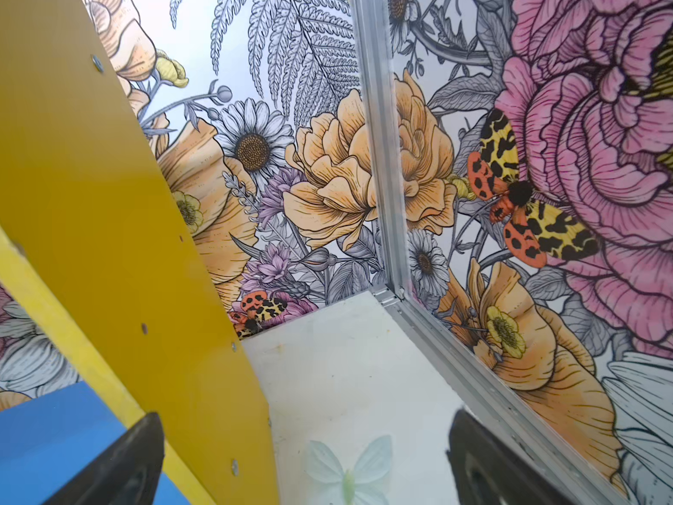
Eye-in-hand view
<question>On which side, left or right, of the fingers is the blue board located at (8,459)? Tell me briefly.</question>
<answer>Measured against the claw, the blue board located at (8,459) lies left.</answer>
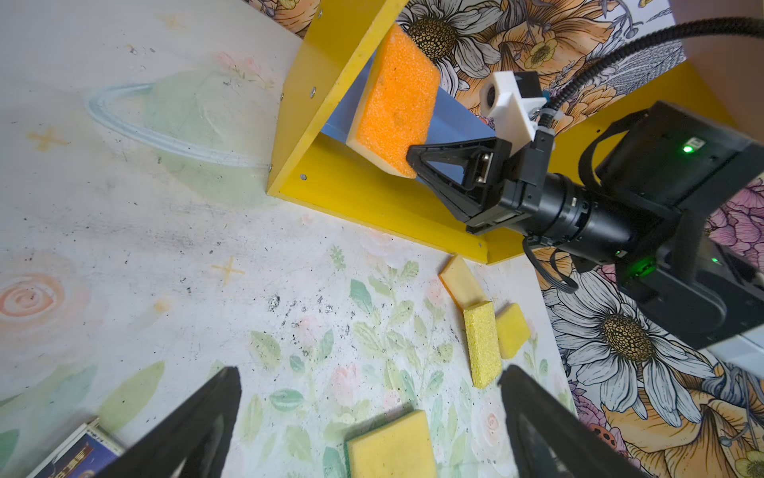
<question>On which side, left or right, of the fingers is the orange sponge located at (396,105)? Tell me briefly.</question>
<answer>Measured against the claw, the orange sponge located at (396,105) lies right.</answer>
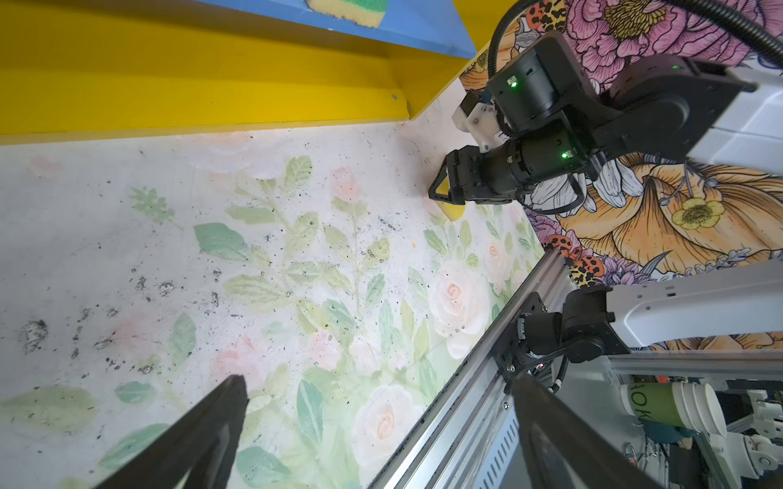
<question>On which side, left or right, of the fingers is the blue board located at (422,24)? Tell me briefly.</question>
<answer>Measured against the claw, the blue board located at (422,24) lies right.</answer>
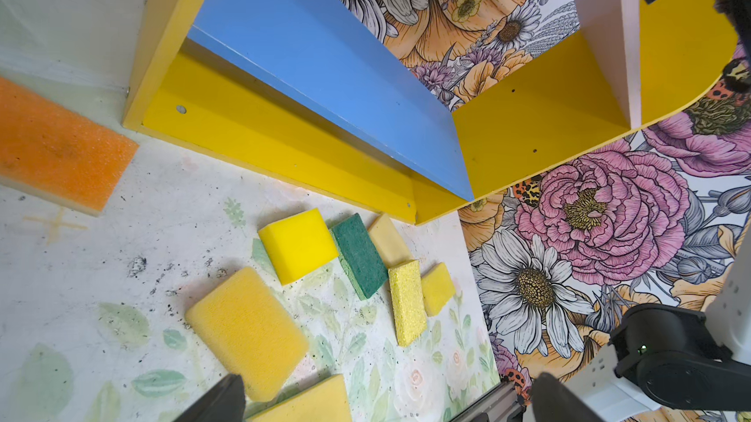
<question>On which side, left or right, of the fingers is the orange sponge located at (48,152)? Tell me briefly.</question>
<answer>Measured against the claw, the orange sponge located at (48,152) lies left.</answer>
